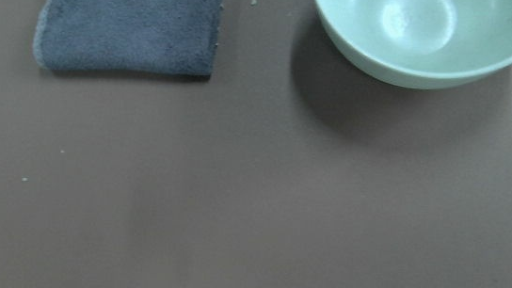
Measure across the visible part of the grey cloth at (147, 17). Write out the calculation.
Physical size ≈ 12.6 cm
Edge pixels: (41, 13), (218, 20)
Size in the image = sqrt((218 - 41)^2 + (20 - 13)^2) = 177 px
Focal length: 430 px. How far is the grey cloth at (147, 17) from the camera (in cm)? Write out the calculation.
Distance = focal length * physical size / size in the image = 430 * 12.6 / 177 = 30.6 cm
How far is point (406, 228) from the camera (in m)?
0.260
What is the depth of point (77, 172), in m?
0.291
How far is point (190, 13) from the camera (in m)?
0.291
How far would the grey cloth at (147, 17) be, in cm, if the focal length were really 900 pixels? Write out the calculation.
Distance = focal length * physical size / size in the image = 900 * 12.6 / 177 = 64.1 cm
